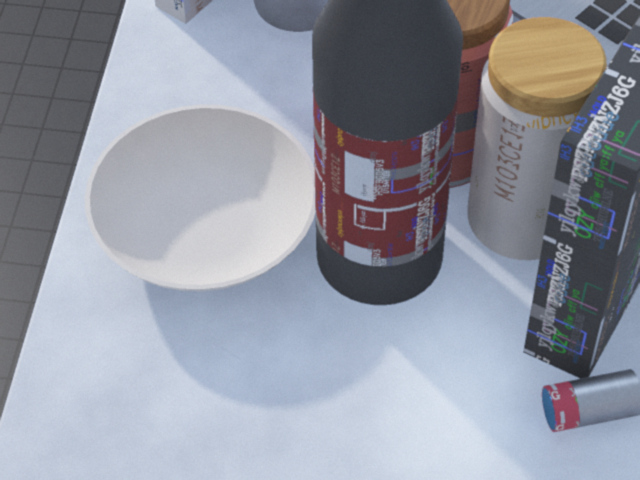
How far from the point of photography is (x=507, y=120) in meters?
0.834

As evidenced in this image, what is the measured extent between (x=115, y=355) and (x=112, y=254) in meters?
0.058

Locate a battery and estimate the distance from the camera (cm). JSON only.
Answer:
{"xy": [591, 400], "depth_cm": 84.7}

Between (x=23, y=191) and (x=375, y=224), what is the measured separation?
1.332m

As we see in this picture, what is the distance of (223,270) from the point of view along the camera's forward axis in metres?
0.925

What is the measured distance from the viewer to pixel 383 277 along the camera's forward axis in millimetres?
891

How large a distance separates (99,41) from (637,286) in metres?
1.483

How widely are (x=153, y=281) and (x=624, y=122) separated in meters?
0.288

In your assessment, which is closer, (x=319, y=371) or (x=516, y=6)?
(x=319, y=371)

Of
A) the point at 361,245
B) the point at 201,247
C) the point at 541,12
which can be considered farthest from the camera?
the point at 541,12

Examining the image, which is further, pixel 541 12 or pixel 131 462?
pixel 541 12

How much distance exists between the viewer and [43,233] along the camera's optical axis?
206.8cm

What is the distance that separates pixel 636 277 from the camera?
89.1 centimetres

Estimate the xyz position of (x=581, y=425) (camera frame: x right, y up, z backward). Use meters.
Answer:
(0.143, -0.101, -0.853)

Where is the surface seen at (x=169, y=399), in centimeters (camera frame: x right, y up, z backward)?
(-8.5, -9.0, -87.8)

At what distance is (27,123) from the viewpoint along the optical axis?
7.155 ft

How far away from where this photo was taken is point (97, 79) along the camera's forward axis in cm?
222.8

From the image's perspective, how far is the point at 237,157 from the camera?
3.170ft
